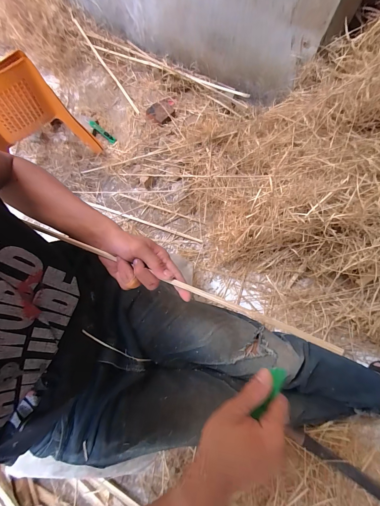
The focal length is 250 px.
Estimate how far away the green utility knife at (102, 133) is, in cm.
107.5
